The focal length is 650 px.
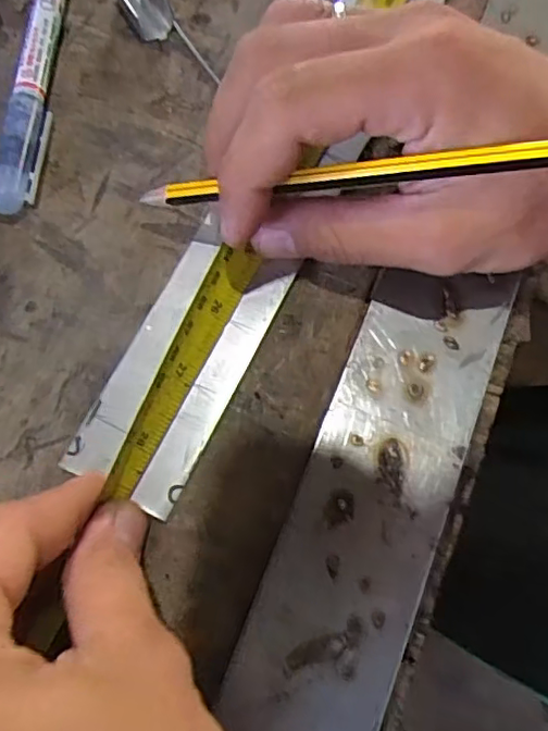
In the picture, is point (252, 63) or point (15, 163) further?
point (15, 163)

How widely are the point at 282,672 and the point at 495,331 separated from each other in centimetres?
13.1

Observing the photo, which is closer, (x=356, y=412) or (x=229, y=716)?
(x=229, y=716)

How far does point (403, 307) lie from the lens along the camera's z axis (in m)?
0.229

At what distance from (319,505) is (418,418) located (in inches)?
1.71

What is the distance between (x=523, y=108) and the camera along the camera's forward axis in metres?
0.176

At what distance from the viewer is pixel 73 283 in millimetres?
233

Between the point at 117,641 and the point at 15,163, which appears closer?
the point at 117,641

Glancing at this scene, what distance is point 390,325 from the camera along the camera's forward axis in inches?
8.93

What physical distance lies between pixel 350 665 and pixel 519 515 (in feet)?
0.523

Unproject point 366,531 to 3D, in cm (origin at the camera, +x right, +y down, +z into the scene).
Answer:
(2.9, 5.2, 20.6)

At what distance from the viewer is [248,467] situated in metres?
0.214

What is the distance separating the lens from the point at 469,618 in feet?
1.060

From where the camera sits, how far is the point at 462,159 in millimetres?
175

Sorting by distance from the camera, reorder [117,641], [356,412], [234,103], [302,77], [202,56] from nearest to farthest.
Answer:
[117,641] → [302,77] → [234,103] → [356,412] → [202,56]

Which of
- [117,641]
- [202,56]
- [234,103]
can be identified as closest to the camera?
[117,641]

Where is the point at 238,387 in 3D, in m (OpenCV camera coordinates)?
(-0.012, 0.007, 0.221)

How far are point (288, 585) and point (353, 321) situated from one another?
0.295ft

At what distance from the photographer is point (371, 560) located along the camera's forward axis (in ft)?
0.667

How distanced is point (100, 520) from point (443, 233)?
13.1cm

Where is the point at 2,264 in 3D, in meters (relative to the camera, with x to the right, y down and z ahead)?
(-0.098, -0.036, 0.235)

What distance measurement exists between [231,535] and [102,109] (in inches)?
6.62

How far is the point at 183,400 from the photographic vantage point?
0.217 m
